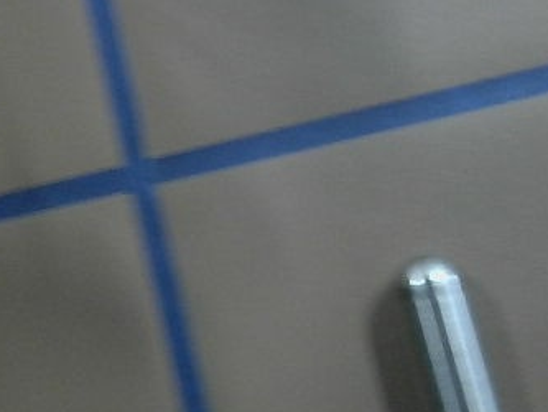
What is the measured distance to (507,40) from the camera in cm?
26.8

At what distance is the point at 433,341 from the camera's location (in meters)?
0.27

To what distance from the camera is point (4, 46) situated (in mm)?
283

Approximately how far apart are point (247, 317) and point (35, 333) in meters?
0.08

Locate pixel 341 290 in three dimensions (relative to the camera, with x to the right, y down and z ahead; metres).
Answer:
(0.024, 0.030, 0.270)

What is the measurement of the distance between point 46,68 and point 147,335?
0.344 ft

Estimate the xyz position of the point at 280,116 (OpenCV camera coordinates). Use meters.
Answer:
(0.002, -0.032, 0.274)

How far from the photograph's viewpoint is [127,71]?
27.9cm

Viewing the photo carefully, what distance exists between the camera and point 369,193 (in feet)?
0.89

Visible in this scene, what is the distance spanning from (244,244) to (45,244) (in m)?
0.07

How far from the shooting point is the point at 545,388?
263mm

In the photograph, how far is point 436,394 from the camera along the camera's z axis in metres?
0.27

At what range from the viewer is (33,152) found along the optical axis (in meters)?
0.28

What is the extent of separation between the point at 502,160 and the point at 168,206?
11.9cm

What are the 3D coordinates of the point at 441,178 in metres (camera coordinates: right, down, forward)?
(0.059, -0.010, 0.269)

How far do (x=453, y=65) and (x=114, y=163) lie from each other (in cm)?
12.7

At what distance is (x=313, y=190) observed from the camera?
0.893ft

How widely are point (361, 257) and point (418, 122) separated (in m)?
0.05
